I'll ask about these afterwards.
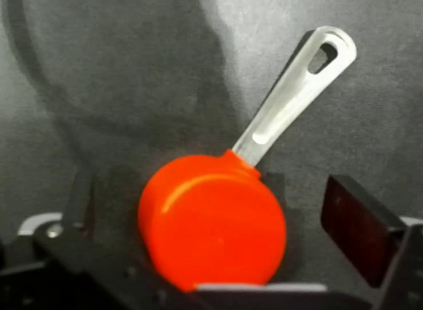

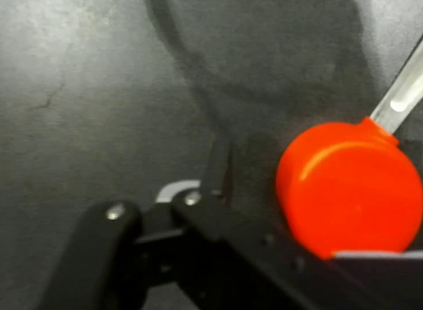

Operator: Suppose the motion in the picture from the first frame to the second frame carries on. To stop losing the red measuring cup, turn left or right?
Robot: right
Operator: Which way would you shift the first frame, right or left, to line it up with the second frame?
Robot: right
